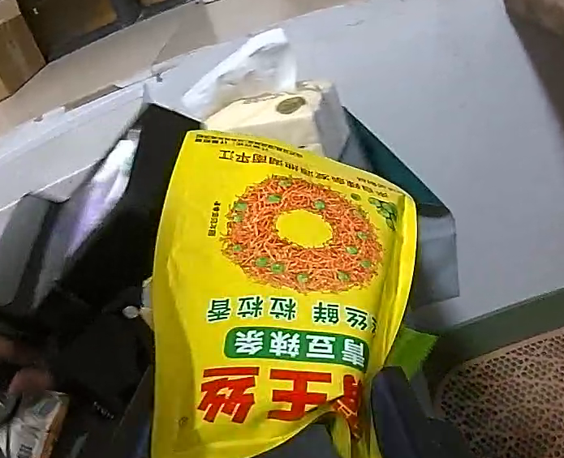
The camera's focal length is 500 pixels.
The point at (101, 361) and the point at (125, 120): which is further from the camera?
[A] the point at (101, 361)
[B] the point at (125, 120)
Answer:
B
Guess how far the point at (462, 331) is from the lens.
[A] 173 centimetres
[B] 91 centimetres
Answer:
B
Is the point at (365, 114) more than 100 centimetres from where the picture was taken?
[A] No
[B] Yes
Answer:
A
